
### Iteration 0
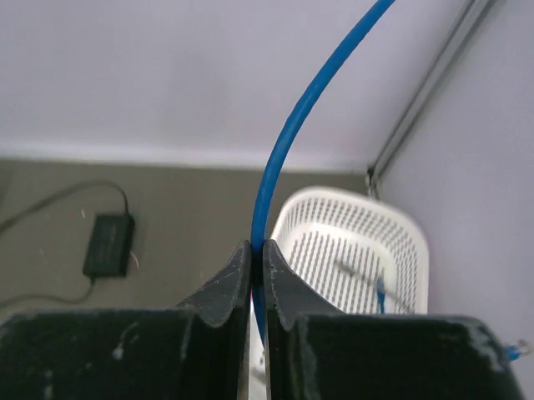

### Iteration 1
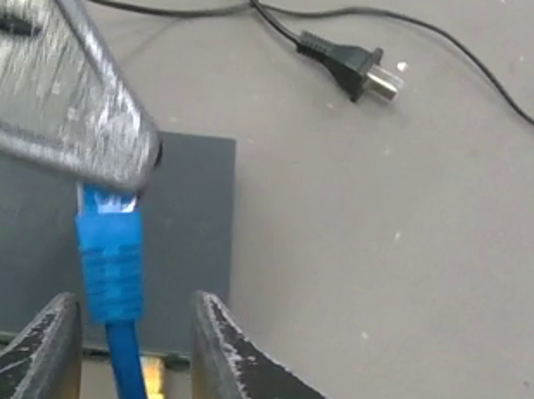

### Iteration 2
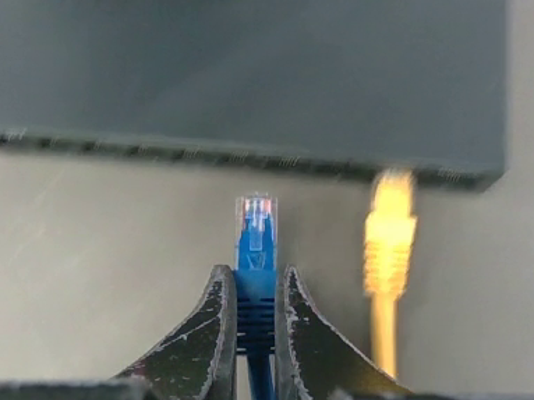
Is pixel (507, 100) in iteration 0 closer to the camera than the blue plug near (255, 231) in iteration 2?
No.
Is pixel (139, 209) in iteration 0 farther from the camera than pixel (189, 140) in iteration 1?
Yes.
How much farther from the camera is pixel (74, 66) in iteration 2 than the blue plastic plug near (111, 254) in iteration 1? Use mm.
33
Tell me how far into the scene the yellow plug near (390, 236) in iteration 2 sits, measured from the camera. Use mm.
151
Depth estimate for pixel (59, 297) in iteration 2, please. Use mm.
170
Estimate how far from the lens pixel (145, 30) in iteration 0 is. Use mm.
462
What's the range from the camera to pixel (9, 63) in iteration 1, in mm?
124
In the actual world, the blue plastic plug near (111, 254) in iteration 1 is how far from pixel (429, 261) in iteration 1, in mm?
214
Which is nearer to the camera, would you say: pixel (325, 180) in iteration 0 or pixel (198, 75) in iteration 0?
pixel (198, 75) in iteration 0
